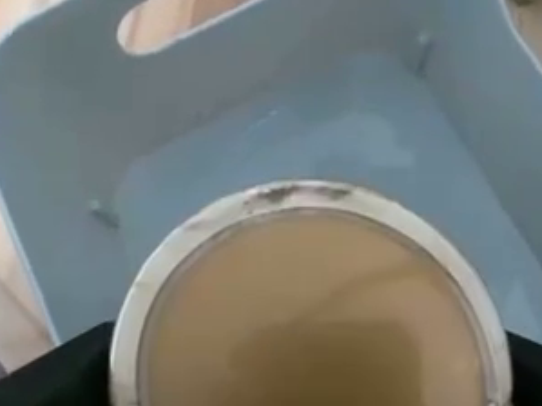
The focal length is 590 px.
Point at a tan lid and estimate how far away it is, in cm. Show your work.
Pixel: (310, 367)
Edge pixels: (113, 376), (508, 376)
Size in the image = 508 − 113 = 395 px
Real size ≈ 5.7 cm
Depth = focal length × real size / size in the image = 590 × 5.7 / 395 = 8.5 cm
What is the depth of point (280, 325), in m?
0.086
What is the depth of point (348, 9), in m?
0.189
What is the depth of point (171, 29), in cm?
23.2
